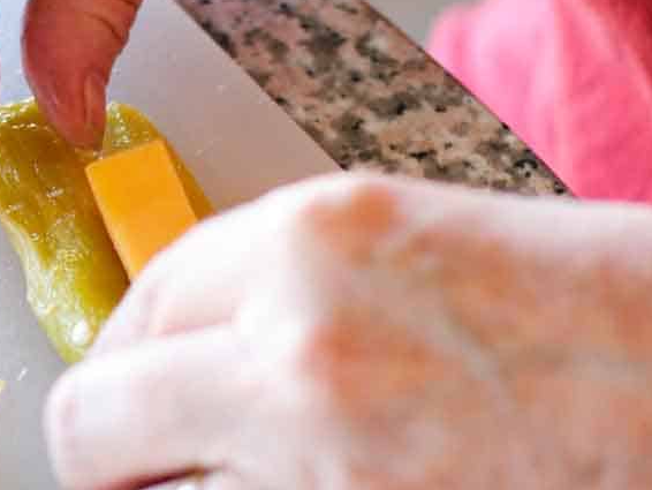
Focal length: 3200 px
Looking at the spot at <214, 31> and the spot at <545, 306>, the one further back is the spot at <214, 31>.
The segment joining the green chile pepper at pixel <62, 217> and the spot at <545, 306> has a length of 11.0 cm.
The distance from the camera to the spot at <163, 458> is 46.0 cm.
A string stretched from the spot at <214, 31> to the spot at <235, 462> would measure 13.9 cm.
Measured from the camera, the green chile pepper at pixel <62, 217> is 52.9 cm away.
